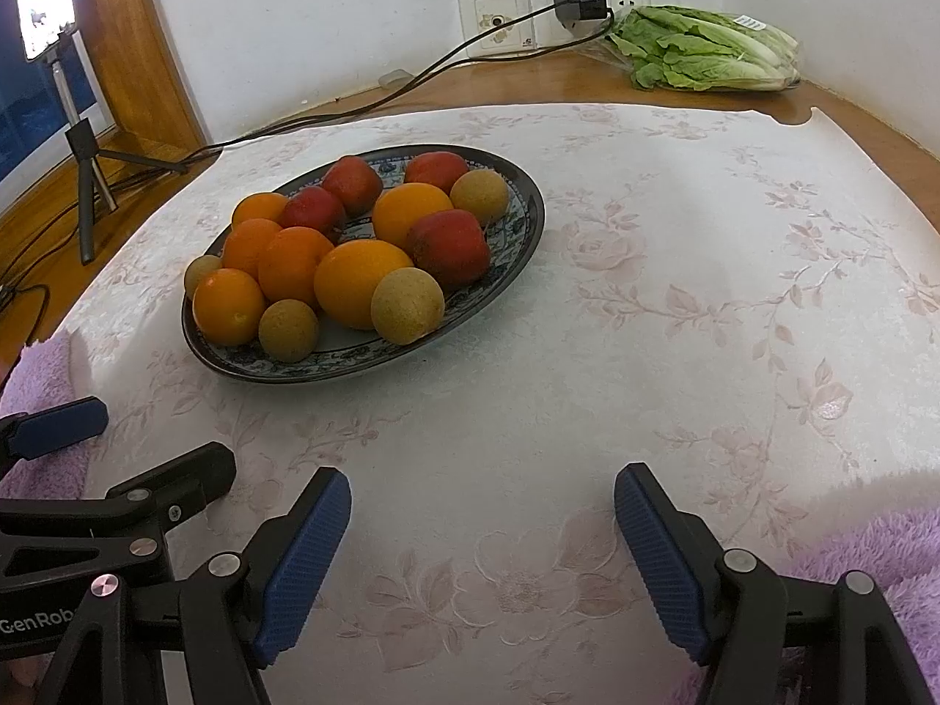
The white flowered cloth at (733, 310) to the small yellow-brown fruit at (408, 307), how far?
Approx. 124 millimeters.
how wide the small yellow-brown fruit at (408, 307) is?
Approx. 24 millimeters.
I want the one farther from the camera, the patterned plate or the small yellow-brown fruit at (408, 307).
The patterned plate.
